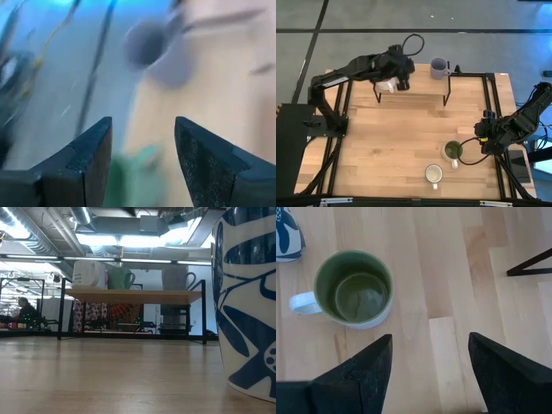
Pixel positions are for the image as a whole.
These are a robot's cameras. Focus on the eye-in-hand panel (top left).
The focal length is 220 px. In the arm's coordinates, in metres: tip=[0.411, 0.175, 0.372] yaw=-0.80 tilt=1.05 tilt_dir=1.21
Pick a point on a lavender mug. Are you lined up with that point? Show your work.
Lavender mug: at (151, 46)
Where the gripper would land, going straight down: (266, 191)
Error right in the picture ~ -0.094 m
Error up in the picture ~ 0.240 m
Picture right, in the arm's axes = (cos(yaw), sin(yaw)) = (cos(-0.80), sin(-0.80)) = (0.697, -0.717)
Picture up, in the arm's axes = (-sin(yaw), cos(yaw)) = (0.717, 0.697)
Move = error right * picture right + error up * picture up = -0.094 * (0.697, -0.717) + 0.240 * (0.717, 0.697) = (0.107, 0.235) m
Target = tip + move = (0.411, 0.175) + (0.107, 0.235) = (0.518, 0.410) m
Length of the move = sqrt(0.107**2 + 0.235**2) = 0.258 m
Lined up (within 0.02 m)? 0.258 >= 0.02, so no
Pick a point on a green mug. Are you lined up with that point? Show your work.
Green mug: at (130, 166)
Where the gripper would land, going straight down: (266, 191)
Error right in the picture ~ -0.167 m
Error up in the picture ~ 0.039 m
Picture right, in the arm's axes = (cos(yaw), sin(yaw)) = (cos(-0.80), sin(-0.80)) = (0.697, -0.717)
Picture up, in the arm's axes = (-sin(yaw), cos(yaw)) = (0.717, 0.697)
Move = error right * picture right + error up * picture up = -0.167 * (0.697, -0.717) + 0.039 * (0.717, 0.697) = (-0.088, 0.147) m
Target = tip + move = (0.411, 0.175) + (-0.088, 0.147) = (0.323, 0.322) m
Length of the move = sqrt((-0.088)**2 + 0.147**2) = 0.171 m
Lined up (within 0.02 m)? 0.171 >= 0.02, so no
